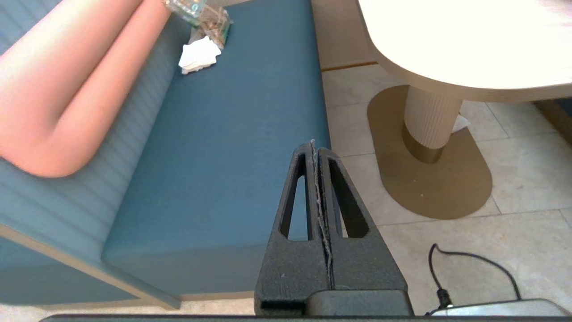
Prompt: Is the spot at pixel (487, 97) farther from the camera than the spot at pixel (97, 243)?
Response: No

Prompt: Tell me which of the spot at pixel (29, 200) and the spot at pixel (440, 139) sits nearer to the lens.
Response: The spot at pixel (29, 200)

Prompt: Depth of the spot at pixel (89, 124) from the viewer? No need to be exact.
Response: 0.61 metres

